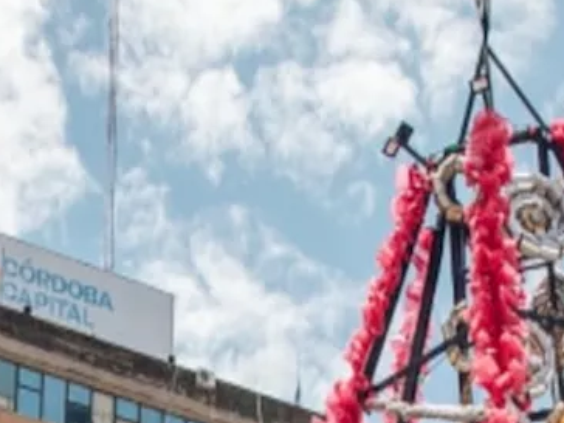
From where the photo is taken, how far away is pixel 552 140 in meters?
17.6

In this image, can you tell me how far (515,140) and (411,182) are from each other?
0.99 m

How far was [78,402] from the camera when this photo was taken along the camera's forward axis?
162 feet

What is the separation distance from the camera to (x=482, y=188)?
54.2 ft

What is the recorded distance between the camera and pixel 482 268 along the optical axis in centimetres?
1577

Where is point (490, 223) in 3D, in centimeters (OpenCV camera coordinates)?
(159, 10, 1616)

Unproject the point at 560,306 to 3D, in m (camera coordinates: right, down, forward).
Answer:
(2.47, 0.84, 18.71)

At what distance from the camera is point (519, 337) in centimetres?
1526

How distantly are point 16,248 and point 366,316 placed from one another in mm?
34417

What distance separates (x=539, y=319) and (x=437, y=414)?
1.11 metres

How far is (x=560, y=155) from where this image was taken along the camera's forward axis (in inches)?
693

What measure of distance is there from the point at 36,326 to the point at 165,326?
4.97 metres

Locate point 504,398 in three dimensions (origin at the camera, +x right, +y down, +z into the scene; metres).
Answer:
(1.57, 1.32, 14.83)

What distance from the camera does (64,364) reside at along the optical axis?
1942 inches

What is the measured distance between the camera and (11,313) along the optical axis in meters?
49.0

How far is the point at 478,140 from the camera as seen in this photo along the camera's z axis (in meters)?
16.8
